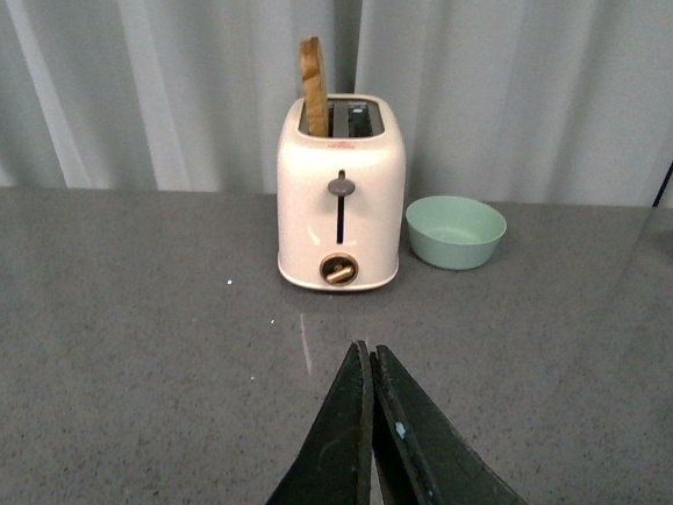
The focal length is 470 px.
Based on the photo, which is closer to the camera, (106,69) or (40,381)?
(40,381)

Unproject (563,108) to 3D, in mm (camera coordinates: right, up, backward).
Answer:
(309, 196, -640)

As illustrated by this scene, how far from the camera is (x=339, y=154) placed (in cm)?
42.8

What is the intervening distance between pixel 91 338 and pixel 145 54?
0.377 m

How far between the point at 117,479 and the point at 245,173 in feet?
1.641

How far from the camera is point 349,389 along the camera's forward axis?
8.1cm

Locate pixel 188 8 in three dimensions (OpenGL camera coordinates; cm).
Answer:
(-18.8, 31.1, -59.0)

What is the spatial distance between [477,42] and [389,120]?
0.186 metres

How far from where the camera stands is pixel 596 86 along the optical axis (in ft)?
2.067

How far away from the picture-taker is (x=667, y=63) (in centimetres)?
60.5

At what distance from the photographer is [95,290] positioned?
1.669 feet

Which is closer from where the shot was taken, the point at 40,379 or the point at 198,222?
the point at 40,379

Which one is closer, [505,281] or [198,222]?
[505,281]

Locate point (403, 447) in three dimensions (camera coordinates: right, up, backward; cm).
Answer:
(1.0, -3.0, -7.0)

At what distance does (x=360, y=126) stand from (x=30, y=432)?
41.3 cm

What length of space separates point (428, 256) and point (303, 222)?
174 millimetres

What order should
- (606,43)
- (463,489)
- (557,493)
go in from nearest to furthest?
(463,489), (557,493), (606,43)

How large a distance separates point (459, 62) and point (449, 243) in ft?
0.836

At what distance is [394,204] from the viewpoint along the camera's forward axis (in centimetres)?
45.5

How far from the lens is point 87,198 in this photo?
2.344 ft

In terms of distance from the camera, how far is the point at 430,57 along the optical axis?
2.044 ft

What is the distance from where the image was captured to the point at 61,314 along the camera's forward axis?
1.542 ft

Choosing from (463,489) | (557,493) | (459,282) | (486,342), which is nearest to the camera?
(463,489)
